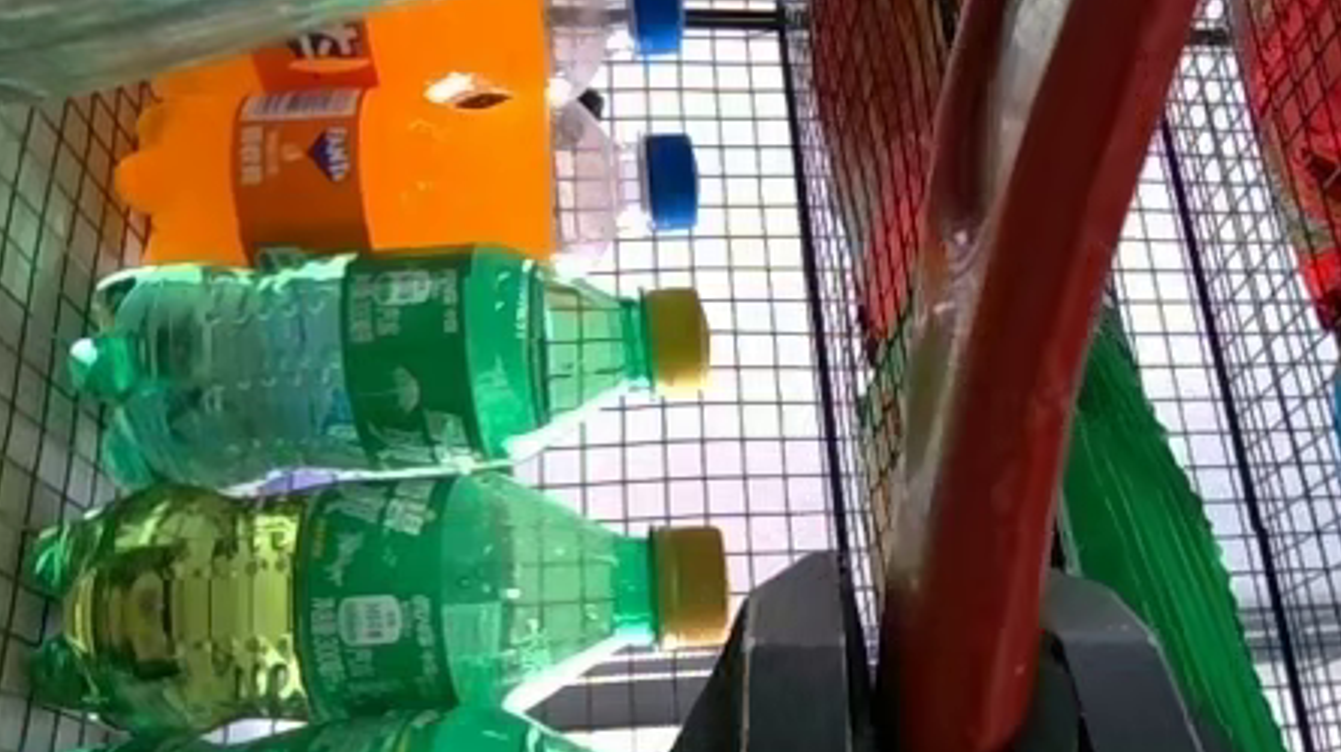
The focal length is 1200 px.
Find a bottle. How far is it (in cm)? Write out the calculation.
Position in the image: (345, 602)
Edges: (62, 614), (726, 584)
Size in pixels = sqrt((726 - 62)**2 + (614 - 584)**2) = 665 px
Actual size ~ 15.4 cm
Depth = focal length * actual size / size in pixels = 1200 * 15.4 / 665 = 27.8 cm
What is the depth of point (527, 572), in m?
0.287
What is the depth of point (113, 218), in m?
0.320
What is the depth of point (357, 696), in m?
0.277
